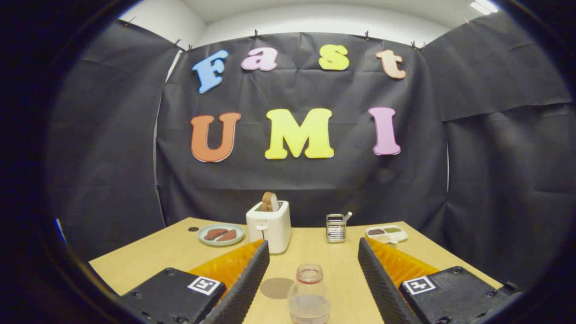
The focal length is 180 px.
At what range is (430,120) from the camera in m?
0.84

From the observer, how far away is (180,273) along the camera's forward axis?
0.07 meters

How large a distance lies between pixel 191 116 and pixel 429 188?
4.895 feet

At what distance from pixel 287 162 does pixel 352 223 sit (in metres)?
0.49

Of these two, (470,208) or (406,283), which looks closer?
(406,283)

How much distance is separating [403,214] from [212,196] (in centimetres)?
104.7

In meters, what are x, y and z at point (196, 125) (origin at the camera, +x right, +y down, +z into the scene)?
(-0.558, -0.254, 1.000)

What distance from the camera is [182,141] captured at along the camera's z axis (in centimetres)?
99.5

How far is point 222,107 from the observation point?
992 millimetres

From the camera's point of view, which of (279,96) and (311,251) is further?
(279,96)

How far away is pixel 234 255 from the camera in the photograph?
0.11 m

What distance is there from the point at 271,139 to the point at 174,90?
34.72 inches

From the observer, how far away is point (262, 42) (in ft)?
3.33

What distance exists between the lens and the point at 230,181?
3.064ft

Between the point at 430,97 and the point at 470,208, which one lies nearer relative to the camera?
the point at 470,208

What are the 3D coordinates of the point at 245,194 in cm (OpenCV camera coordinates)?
(-22.1, 18.4, 91.6)

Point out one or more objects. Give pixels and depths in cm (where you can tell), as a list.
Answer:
- clear bottle (309,300)
- smooth white toaster (269,225): 53.1 cm
- round brown coaster (277,287): 35.3 cm
- shiny wire metal rack (335,227)

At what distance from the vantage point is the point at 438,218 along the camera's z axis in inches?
31.22
